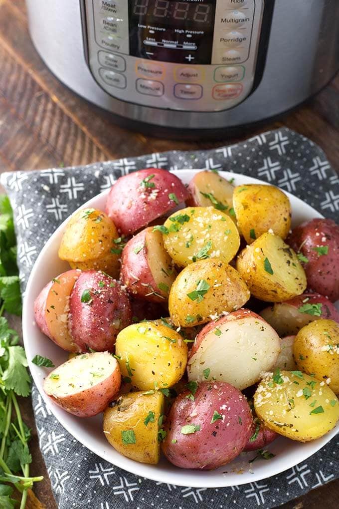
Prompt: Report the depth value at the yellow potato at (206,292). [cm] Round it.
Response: 56 centimetres

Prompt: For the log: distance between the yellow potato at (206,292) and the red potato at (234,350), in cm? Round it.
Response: 4 centimetres

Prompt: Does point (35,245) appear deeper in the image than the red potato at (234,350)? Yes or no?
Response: yes

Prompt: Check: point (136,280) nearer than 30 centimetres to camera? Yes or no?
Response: no

